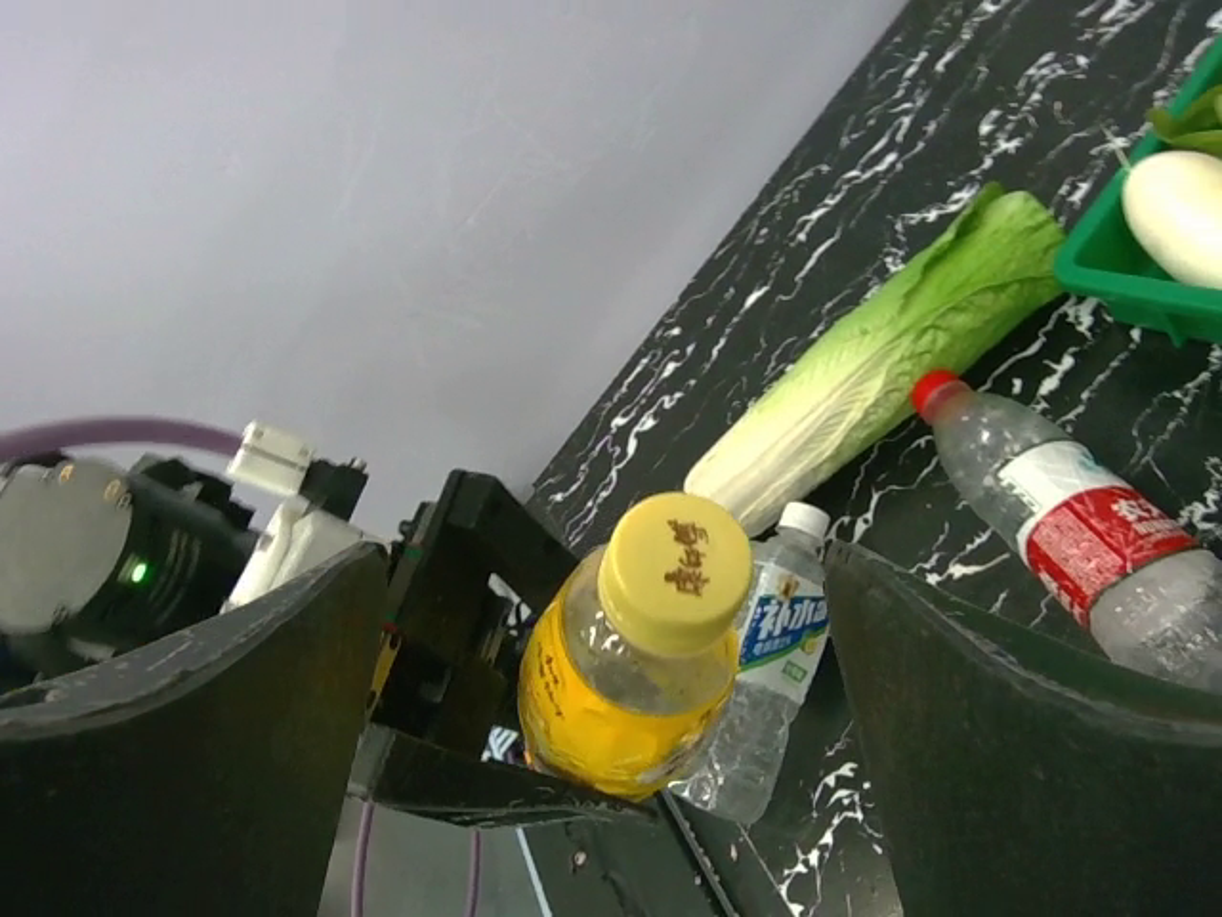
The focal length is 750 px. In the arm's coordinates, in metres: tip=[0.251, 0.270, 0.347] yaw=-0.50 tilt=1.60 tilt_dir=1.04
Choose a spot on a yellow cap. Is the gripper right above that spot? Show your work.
Yellow cap: at (676, 558)
Where the gripper would land: (612, 565)
Gap right in the image ≈ 0.010 m
Gap up in the image ≈ 0.000 m
Image right, in the arm's axes = (cos(yaw), sin(yaw)) = (cos(-0.50), sin(-0.50)) = (0.878, -0.479)
Image up, in the arm's axes = (-sin(yaw), cos(yaw)) = (0.479, 0.878)
Move = gap right · image right + gap up · image up = 0.010 · (0.878, -0.479) + 0.000 · (0.479, 0.878) = (0.009, -0.005) m
Target = tip + move = (0.251, 0.270) + (0.009, -0.005) = (0.260, 0.265) m
Distance to move = √(0.009² + (-0.005)²) = 0.010 m
Lined up (within 0.02 m)? 0.010 < 0.02, so yes
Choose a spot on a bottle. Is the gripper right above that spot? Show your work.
Bottle: at (1131, 574)
Where the gripper would land: (612, 565)
Gap right in the image ≈ 0.062 m
Gap up in the image ≈ 0.094 m
Image right, in the arm's axes = (cos(yaw), sin(yaw)) = (cos(-0.50), sin(-0.50)) = (0.878, -0.479)
Image up, in the arm's axes = (-sin(yaw), cos(yaw)) = (0.479, 0.878)
Move = gap right · image right + gap up · image up = 0.062 · (0.878, -0.479) + 0.094 · (0.479, 0.878) = (0.099, 0.053) m
Target = tip + move = (0.251, 0.270) + (0.099, 0.053) = (0.350, 0.323) m
Distance to move = √(0.099² + 0.053²) = 0.112 m
Lined up (within 0.02 m)? 0.112 ≥ 0.02, so no
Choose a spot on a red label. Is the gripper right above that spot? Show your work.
Red label: at (1104, 533)
Where the gripper would land: (612, 565)
Gap right in the image ≈ 0.062 m
Gap up in the image ≈ 0.117 m
Image right, in the arm's axes = (cos(yaw), sin(yaw)) = (cos(-0.50), sin(-0.50)) = (0.878, -0.479)
Image up, in the arm's axes = (-sin(yaw), cos(yaw)) = (0.479, 0.878)
Move = gap right · image right + gap up · image up = 0.062 · (0.878, -0.479) + 0.117 · (0.479, 0.878) = (0.110, 0.073) m
Target = tip + move = (0.251, 0.270) + (0.110, 0.073) = (0.361, 0.343) m
Distance to move = √(0.110² + 0.073²) = 0.132 m
Lined up (within 0.02 m)? 0.132 ≥ 0.02, so no
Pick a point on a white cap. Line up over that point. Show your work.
White cap: at (804, 516)
Where the gripper would land: (612, 565)
Gap right in the image ≈ -0.088 m (measured in the arm's xy plane; from this camera angle, the point appears right of the landing spot)
Gap up in the image ≈ 0.217 m
Image right, in the arm's axes = (cos(yaw), sin(yaw)) = (cos(-0.50), sin(-0.50)) = (0.878, -0.479)
Image up, in the arm's axes = (-sin(yaw), cos(yaw)) = (0.479, 0.878)
Move = gap right · image right + gap up · image up = -0.088 · (0.878, -0.479) + 0.217 · (0.479, 0.878) = (0.027, 0.233) m
Target = tip + move = (0.251, 0.270) + (0.027, 0.233) = (0.278, 0.503) m
Distance to move = √(0.027² + 0.233²) = 0.235 m
Lined up already (within 0.02 m)? 0.235 ≥ 0.02, so no
